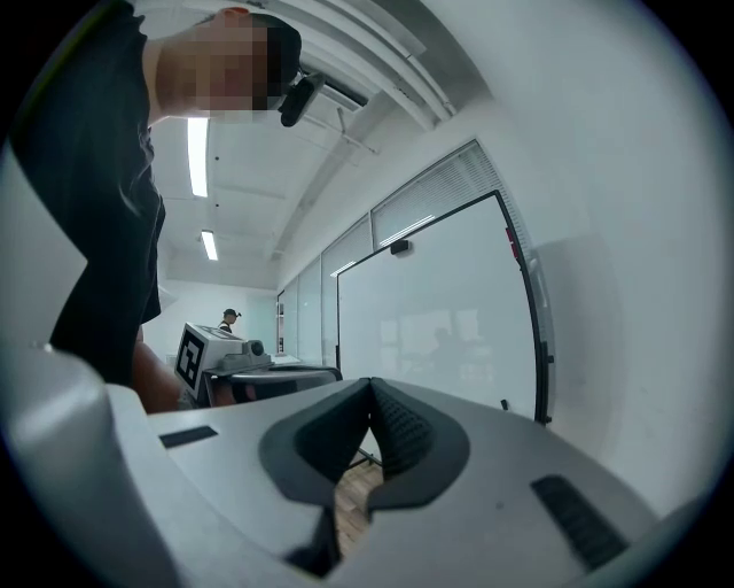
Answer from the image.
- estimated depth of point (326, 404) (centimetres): 6.8
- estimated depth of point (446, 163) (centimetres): 107.8
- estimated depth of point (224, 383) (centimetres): 13.1
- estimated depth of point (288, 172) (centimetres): 239.5
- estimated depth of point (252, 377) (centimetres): 13.1
